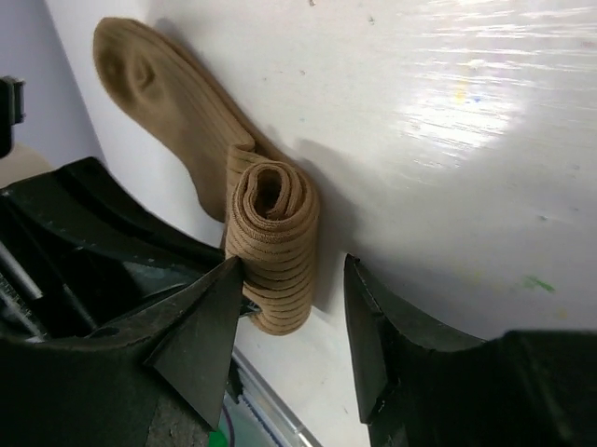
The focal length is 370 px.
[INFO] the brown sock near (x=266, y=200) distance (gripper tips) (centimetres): 2.9
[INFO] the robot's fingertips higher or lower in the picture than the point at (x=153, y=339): higher
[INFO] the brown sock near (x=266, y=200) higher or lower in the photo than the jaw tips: higher
